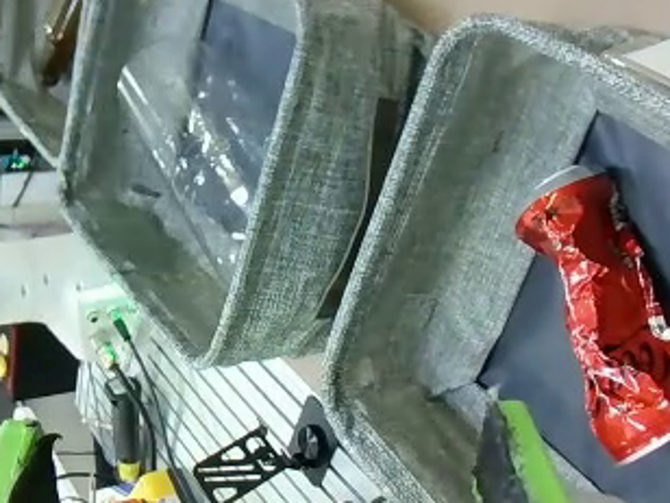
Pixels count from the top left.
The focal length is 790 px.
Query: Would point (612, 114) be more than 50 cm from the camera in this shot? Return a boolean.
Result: false
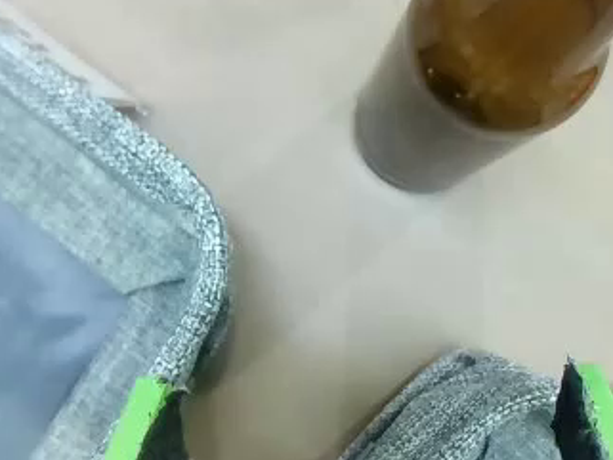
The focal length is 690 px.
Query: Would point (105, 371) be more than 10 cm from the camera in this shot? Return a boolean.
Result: true
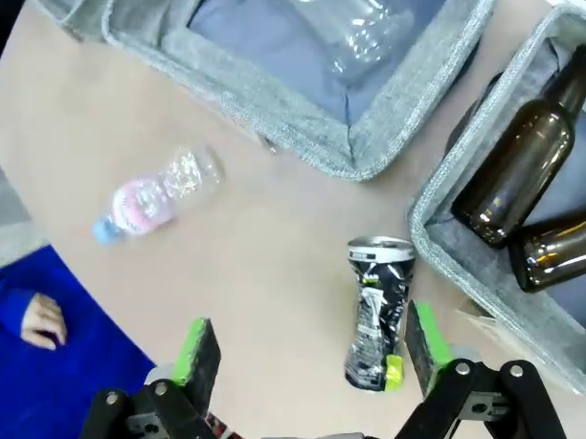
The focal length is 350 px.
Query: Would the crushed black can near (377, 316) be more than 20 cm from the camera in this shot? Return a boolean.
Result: true
